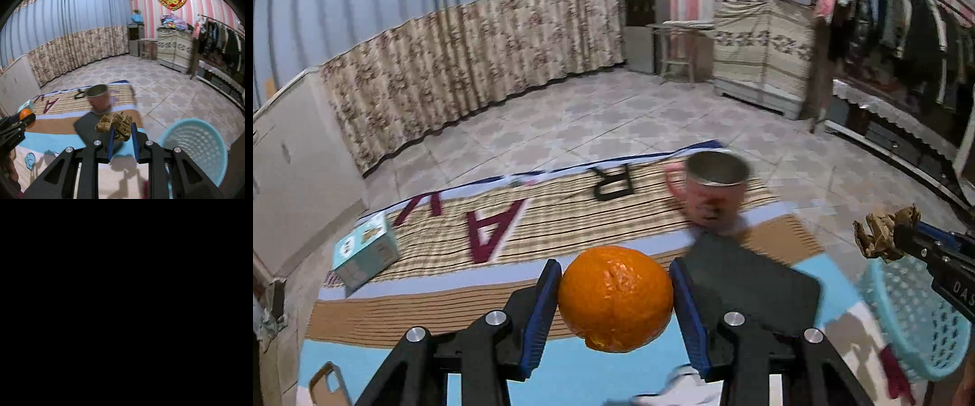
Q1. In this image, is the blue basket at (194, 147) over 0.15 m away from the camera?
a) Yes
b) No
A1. a

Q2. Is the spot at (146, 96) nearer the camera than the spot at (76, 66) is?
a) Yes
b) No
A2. a

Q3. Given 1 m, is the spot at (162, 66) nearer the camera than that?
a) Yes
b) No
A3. b

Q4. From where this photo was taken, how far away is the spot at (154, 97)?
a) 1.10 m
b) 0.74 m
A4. a

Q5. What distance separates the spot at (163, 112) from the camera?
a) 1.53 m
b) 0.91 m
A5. b

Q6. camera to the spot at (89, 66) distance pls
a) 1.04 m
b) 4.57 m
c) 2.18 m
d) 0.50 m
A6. c

